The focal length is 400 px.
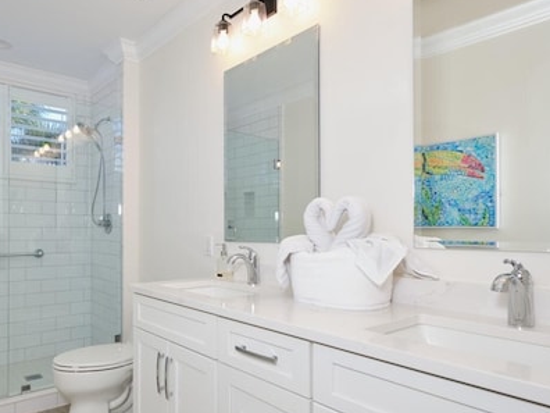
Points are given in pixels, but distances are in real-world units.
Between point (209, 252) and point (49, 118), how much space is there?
6.44ft

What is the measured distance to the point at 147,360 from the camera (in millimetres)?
1625

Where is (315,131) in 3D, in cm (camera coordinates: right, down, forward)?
(15, -30, 172)

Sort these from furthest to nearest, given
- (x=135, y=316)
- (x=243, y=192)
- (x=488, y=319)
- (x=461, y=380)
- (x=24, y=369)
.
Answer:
(x=24, y=369), (x=243, y=192), (x=135, y=316), (x=488, y=319), (x=461, y=380)

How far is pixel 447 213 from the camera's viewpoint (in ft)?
4.53

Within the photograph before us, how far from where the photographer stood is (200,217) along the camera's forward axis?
2.25m

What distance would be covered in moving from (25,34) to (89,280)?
1.88 metres

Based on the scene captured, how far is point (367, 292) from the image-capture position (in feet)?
4.23

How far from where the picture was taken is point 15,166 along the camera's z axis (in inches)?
114

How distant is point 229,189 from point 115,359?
108 centimetres

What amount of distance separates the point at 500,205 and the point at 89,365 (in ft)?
6.13

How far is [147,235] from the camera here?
8.71 ft

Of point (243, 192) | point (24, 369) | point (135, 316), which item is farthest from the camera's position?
point (24, 369)

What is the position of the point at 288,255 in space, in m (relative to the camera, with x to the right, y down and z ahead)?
(0.04, 0.18, 1.48)

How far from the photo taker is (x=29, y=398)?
7.43 ft

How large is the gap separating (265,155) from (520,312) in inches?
46.6

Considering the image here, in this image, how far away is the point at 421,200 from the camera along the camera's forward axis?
1412mm

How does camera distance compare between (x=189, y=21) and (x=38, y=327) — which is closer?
(x=189, y=21)

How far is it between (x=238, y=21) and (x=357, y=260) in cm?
142

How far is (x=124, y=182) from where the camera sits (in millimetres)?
2724

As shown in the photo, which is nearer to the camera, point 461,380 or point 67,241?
point 461,380

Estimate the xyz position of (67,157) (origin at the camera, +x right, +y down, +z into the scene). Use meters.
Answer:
(-1.71, -0.40, 3.13)

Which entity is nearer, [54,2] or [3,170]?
[54,2]
